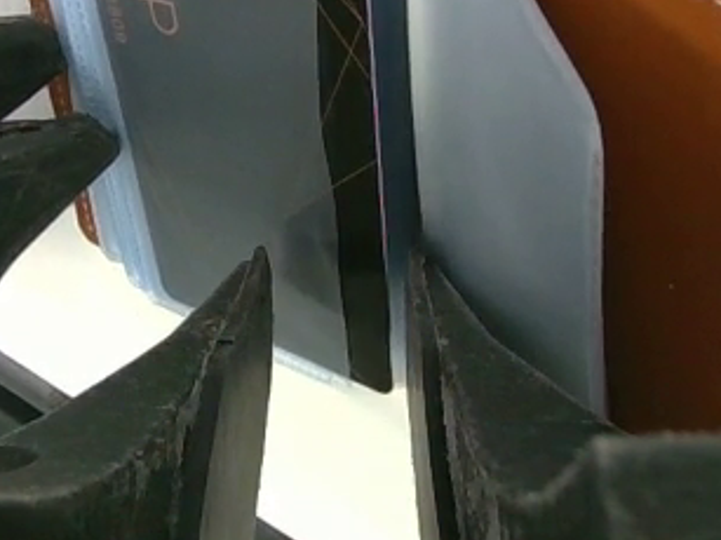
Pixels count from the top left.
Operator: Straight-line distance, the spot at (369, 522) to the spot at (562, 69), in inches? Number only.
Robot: 5.2
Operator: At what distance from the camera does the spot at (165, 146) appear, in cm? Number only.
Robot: 15.8
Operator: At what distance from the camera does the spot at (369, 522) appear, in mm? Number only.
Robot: 209
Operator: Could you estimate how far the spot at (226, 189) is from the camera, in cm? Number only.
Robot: 15.5
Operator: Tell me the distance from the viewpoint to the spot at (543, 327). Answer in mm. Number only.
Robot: 124
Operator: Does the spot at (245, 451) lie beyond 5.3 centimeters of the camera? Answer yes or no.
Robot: yes
